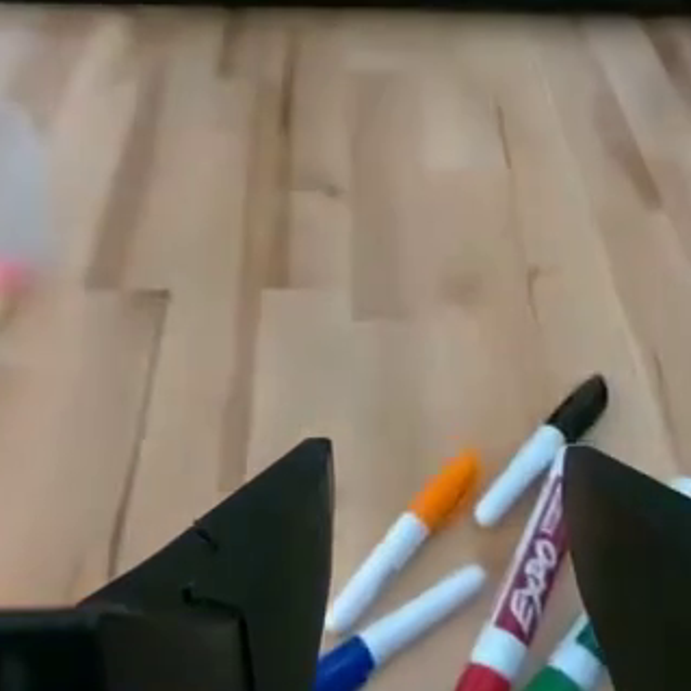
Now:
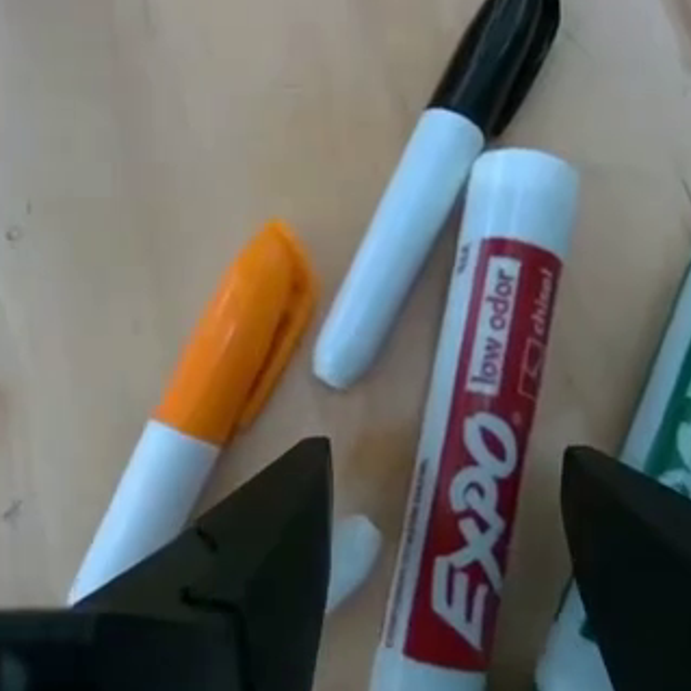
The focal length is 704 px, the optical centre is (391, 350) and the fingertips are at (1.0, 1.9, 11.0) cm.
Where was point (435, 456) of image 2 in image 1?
[522, 551]
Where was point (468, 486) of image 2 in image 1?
[533, 565]
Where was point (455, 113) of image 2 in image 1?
[555, 429]
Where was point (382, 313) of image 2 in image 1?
[508, 501]
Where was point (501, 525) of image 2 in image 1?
[545, 585]
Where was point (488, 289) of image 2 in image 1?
[556, 494]
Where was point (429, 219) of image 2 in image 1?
[537, 466]
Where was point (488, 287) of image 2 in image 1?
[556, 493]
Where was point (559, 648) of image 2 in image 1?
[564, 645]
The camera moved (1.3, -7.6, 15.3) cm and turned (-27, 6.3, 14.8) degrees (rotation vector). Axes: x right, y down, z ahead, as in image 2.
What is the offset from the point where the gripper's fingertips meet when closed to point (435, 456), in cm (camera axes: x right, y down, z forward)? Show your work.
Match in image 1: (522, 551)
Lens distortion: small
Corrected for the turn = (522, 551) rotated by (27, -6.3, -14.8) degrees = (444, 186)
Parallax in y = 186 - 456 = -270 px
Pixels from centre = 186 - 350 = -164 px
Depth = (focal length · move down - pixels from centre · move ahead) / parallax = (704 · (-7.6) - (-164) · 15.3) / (-270) = (-5350.4 - (-2509.2)) / (-270) = -2841.2 / (-270) = 10.5 cm
Right of the camera = (x - centre x) · depth / focal length = (435 - 391) · 10.5 / 704 = 0.7 cm
Down from the camera = (y - centre y) · depth / focal length = (456 - 350) · 10.5 / 704 = 1.6 cm
From the fingertips = (right, down, depth) - fingertips = (0.7, 1.6, 10.5) - (1.0, 1.9, 11.0) = (-0.3, -0.3, -0.5) cm
If I closed now, would that point be between the fingertips? yes
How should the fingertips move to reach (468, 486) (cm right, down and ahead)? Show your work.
Match in image 1: (533, 565)
Lens distortion: small
Corrected for the turn = (533, 565) rotated by (27, -6.3, -14.8) degrees = (457, 196)
Parallax in y = 196 - 486 = -290 px
Pixels from centre = 196 - 350 = -154 px
Depth = (focal length · move down - pixels from centre · move ahead) / parallax = (704 · (-7.6) - (-154) · 15.3) / (-290) = (-5350.4 - (-2356.2)) / (-290) = -2994.2 / (-290) = 10.3 cm
Right of the camera = (x - centre x) · depth / focal length = (468 - 391) · 10.3 / 704 = 1.1 cm
Down from the camera = (y - centre y) · depth / focal length = (486 - 350) · 10.3 / 704 = 2.0 cm
From the fingertips = (right, down, depth) - fingertips = (1.1, 2.0, 10.3) - (1.0, 1.9, 11.0) = (0.1, 0.1, -0.7) cm
If I closed now, would that point be between the fingertips? yes
